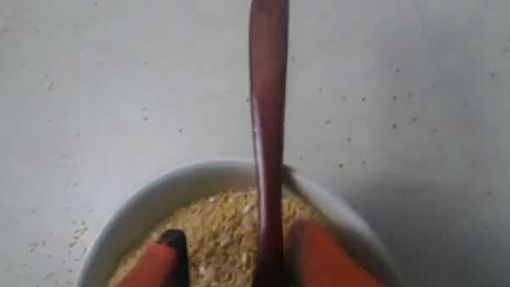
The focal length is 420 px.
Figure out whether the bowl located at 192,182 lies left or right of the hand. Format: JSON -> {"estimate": "left"}
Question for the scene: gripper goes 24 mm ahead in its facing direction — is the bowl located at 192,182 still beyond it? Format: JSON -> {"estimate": true}
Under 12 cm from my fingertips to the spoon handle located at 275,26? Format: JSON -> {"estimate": true}
